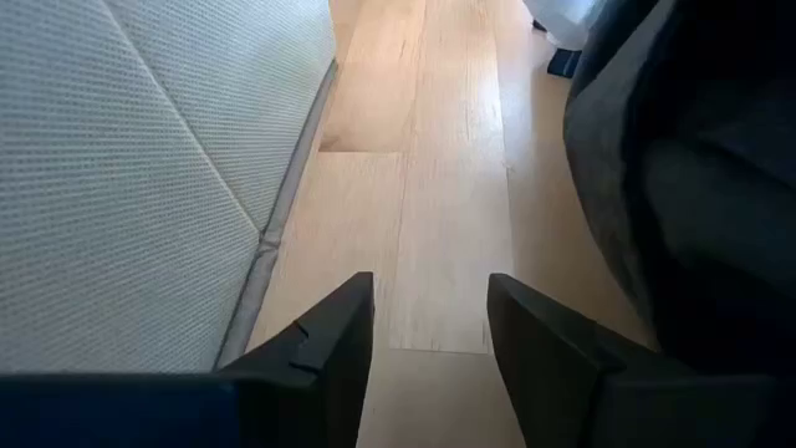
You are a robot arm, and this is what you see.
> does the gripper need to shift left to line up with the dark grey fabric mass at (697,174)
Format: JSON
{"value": false}
